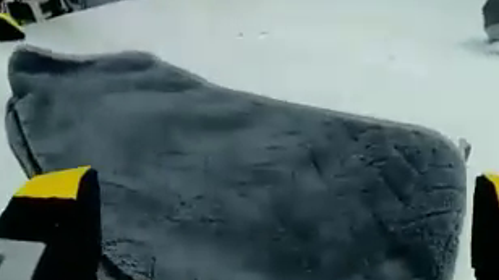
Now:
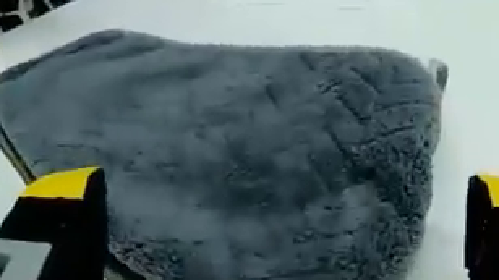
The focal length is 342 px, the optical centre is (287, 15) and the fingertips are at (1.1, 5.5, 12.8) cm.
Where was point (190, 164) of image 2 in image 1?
[236, 222]
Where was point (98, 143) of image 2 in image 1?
[137, 184]
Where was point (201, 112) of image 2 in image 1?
[244, 168]
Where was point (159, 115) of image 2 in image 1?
[200, 164]
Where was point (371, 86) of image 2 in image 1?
[413, 167]
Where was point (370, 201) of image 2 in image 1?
[404, 276]
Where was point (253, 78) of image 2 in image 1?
[296, 140]
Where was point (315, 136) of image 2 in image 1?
[356, 209]
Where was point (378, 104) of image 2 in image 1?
[418, 185]
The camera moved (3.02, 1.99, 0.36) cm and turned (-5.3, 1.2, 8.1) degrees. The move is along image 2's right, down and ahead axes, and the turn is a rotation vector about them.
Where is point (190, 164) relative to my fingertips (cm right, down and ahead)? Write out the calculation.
Same point in image 1: (236, 222)
Lens distortion: too large to triangulate
Estimated depth: about 14.6 cm
Right of the camera: about -4.6 cm
Down from the camera: about 7.0 cm
Offset = (right, down, depth) - fingertips = (-4.6, 7.0, 14.6) - (1.1, 5.5, 12.8) = (-5.7, 1.5, 1.8) cm
Between the fingers? no
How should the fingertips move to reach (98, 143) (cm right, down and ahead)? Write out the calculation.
Same point in image 1: (137, 184)
Lens distortion: too large to triangulate
Estimated depth: about 16.4 cm
Right of the camera: about -10.8 cm
Down from the camera: about 7.3 cm
Offset = (right, down, depth) - fingertips = (-10.8, 7.3, 16.4) - (1.1, 5.5, 12.8) = (-11.9, 1.8, 3.6) cm
Between the fingers? no
